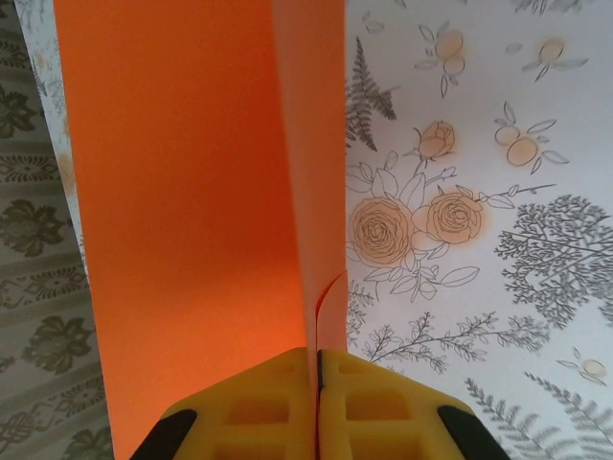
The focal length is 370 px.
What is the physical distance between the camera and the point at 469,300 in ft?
0.627

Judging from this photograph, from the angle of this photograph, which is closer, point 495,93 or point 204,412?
point 204,412

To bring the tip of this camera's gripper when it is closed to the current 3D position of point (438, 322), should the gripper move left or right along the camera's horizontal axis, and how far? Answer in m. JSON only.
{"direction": "right", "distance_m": 0.068}

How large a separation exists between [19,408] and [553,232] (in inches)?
20.55

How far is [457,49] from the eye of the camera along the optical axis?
0.176m

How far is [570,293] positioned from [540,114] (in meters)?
0.081

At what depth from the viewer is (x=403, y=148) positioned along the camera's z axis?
19.7 centimetres

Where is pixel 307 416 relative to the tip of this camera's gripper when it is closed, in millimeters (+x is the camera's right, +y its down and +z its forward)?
(-2, -3, -32)

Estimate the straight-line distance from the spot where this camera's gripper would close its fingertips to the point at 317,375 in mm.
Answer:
18

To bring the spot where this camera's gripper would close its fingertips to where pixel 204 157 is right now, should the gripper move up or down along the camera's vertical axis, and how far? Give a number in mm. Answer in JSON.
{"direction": "up", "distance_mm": 61}

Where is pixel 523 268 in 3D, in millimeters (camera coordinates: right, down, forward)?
(101, 18, 175)

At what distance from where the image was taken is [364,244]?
0.719 ft

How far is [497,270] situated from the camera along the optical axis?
18.2cm

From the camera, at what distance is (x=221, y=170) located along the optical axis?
0.134 m

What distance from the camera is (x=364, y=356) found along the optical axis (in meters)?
0.232

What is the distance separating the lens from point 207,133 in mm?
132

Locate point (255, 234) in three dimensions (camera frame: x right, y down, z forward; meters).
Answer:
(-0.020, 0.001, 0.136)

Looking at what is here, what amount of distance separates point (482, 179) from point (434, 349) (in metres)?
0.095

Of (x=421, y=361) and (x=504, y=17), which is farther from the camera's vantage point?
(x=421, y=361)

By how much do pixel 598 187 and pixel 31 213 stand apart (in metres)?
0.536

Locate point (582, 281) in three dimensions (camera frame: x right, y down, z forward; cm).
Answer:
(12.1, 2.2, 16.3)

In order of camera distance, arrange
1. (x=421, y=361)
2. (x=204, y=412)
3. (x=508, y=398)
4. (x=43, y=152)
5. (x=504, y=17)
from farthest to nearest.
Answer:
(x=43, y=152) → (x=421, y=361) → (x=508, y=398) → (x=504, y=17) → (x=204, y=412)

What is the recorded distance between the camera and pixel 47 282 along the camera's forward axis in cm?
44.1

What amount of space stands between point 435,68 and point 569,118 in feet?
0.208

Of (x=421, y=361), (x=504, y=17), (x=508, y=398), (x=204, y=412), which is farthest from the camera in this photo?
(x=421, y=361)

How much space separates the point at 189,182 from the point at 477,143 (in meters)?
0.133
